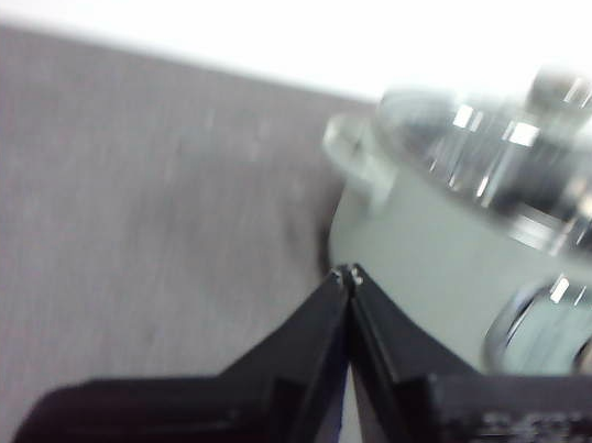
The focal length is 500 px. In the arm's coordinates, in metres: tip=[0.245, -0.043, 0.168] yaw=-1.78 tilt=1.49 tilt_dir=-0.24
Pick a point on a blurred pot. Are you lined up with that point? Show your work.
Blurred pot: pixel (428, 234)
Going straight down, the gripper lands: below the image
Error right in the image ≈ 0.067 m
Error up in the image ≈ 0.142 m
Image right, in the arm's axes = (cos(yaw), sin(yaw)) = (cos(-1.78), sin(-1.78)) = (-0.208, -0.978)
Image up, in the arm's axes = (-sin(yaw), cos(yaw)) = (0.978, -0.208)
Move = error right × image right + error up × image up = 0.067 × (-0.208, -0.978) + 0.142 × (0.978, -0.208) = (0.125, -0.095) m
New position = tip + move = (0.245, -0.043) + (0.125, -0.095) = (0.370, -0.138) m
Length of the move = √(0.125² + (-0.095)²) = 0.157 m
Lined up (within 0.02 m)? 0.157 ≥ 0.02, so no
